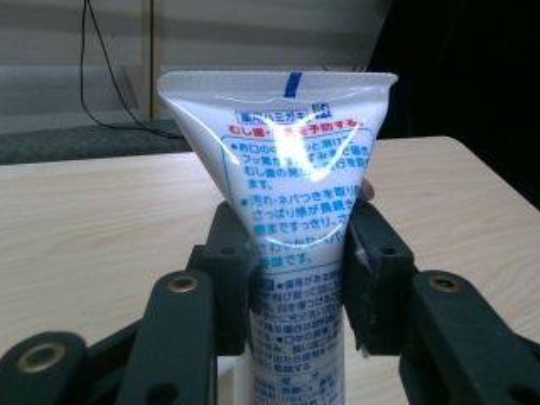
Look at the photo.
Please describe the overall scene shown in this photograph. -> A black two-jawed gripper holds a white tube printed with Japanese text in blue and red, with its flat crimped end facing upward. Behind it is a pale wood-grain tabletop. Dark cables hang against a light background at the upper left, and a dark area occupies the upper right.
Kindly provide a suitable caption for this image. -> A black robotic gripper grasps a white tube with Japanese lettering above a light wooden table.
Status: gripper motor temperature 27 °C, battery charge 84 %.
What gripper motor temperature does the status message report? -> The reported gripper motor temperature is 27 °C.
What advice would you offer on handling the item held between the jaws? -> It should be gripped gently yet securely, since squeezing the soft tube too hard could deform it or force out its contents.
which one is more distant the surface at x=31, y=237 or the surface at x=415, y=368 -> The surface at x=31, y=237.
